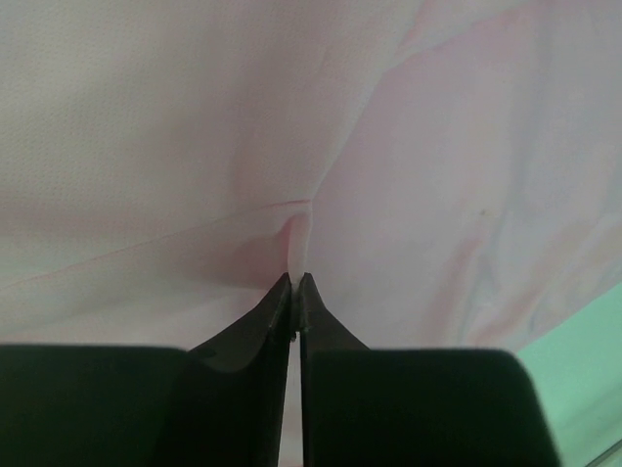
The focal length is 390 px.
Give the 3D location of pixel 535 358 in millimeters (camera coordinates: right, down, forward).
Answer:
(151, 84, 255)

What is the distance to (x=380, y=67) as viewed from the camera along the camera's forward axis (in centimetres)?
14.6

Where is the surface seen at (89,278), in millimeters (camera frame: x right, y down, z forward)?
(-80, 16, 137)

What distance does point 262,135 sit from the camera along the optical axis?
0.139 meters

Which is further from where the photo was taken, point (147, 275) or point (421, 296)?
point (421, 296)

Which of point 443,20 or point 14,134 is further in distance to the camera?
point 443,20

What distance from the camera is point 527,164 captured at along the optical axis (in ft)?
0.626

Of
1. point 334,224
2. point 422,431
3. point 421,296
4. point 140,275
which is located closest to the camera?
point 422,431

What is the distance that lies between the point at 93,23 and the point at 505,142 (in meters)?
0.172

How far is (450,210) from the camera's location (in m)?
0.185

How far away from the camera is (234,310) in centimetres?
16.1

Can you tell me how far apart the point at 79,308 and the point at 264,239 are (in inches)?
2.86

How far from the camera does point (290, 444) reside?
6.8 cm

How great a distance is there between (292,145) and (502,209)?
0.119 metres

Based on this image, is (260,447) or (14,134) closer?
(260,447)

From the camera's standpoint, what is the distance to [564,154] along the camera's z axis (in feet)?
0.645

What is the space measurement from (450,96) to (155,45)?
11.6 cm

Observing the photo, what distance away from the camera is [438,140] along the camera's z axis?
0.553ft

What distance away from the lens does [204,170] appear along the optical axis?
0.449ft

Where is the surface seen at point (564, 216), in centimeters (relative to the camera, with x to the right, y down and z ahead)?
(14.2, -0.9, 21.4)

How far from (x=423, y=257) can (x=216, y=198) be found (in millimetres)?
106

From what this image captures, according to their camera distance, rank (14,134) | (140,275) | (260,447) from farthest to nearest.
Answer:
(140,275), (14,134), (260,447)

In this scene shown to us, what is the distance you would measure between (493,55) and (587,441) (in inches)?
13.41
